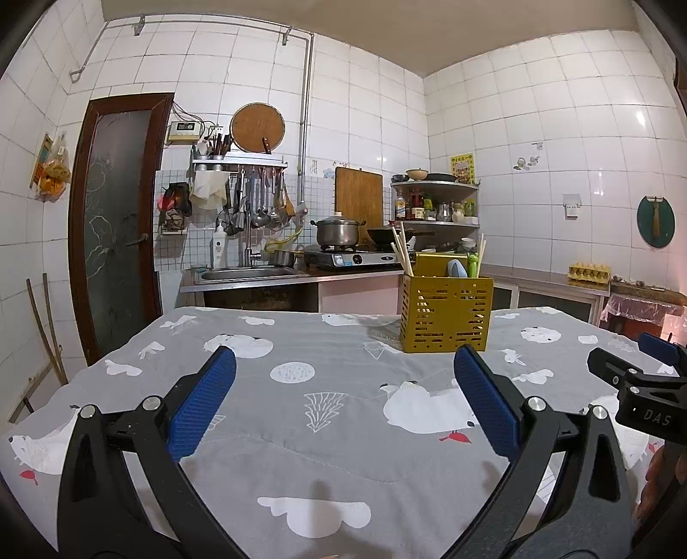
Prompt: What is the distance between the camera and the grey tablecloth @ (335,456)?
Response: 0.20 meters

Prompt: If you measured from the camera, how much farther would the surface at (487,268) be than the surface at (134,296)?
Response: 0.45 meters

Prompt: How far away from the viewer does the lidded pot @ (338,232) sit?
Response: 1.47 meters

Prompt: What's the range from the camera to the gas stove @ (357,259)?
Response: 1.39 meters

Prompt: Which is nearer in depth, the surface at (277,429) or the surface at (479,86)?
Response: the surface at (277,429)

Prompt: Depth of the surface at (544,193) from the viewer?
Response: 1.47 meters

